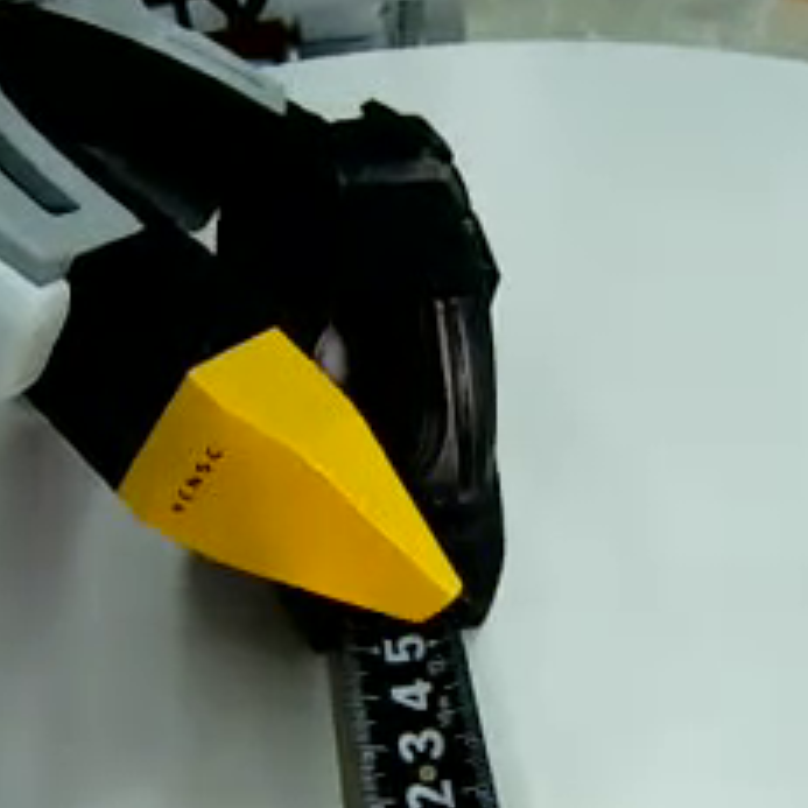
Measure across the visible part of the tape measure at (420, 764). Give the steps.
Physical span ≈ 2.5 cm
Endpoints: (348, 780), (485, 750)
Apparent span = sqrt((485 - 348)^2 + (780 - 750)^2) = 140 px
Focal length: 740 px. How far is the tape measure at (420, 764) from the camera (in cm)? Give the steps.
Depth = focal length * physical span / apparent span = 740 * 2.5 / 140 = 13.2 cm
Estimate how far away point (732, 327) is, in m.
0.22
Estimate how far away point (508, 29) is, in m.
2.38
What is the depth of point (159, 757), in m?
0.14
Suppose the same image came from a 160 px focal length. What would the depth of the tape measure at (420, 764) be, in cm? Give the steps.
Depth = focal length * physical span / apparent span = 160 * 2.5 / 140 = 2.9 cm
